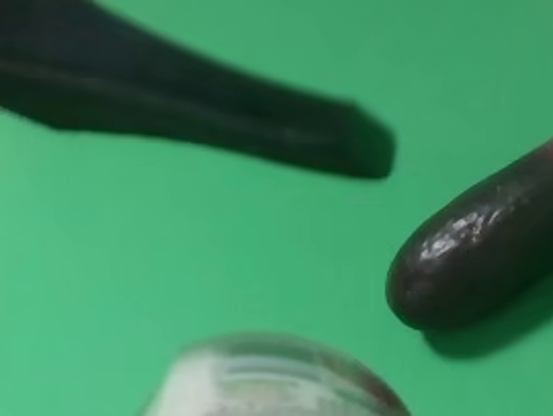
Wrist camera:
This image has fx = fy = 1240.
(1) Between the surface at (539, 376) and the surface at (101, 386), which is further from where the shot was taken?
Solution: The surface at (101, 386)
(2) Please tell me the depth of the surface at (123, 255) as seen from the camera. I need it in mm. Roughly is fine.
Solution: 687 millimetres
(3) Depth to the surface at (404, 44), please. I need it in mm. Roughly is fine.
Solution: 661 millimetres
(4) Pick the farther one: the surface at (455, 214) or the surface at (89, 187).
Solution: The surface at (89, 187)
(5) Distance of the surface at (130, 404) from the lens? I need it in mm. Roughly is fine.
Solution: 615 millimetres
